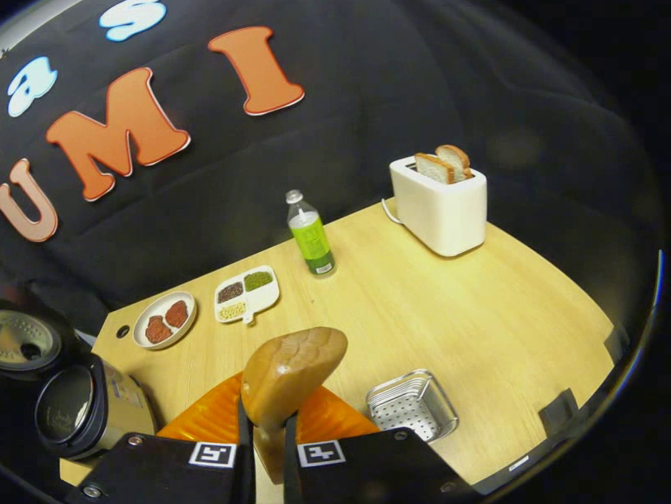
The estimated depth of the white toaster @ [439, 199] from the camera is 44.9 centimeters.
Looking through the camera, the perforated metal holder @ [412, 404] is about 28.8 centimeters away.
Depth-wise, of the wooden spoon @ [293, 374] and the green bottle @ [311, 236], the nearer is the wooden spoon.
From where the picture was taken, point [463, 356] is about 33.9 centimeters away.
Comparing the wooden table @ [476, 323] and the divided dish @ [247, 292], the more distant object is the divided dish.
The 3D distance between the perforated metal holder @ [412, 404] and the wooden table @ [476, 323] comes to 18.0 centimeters.
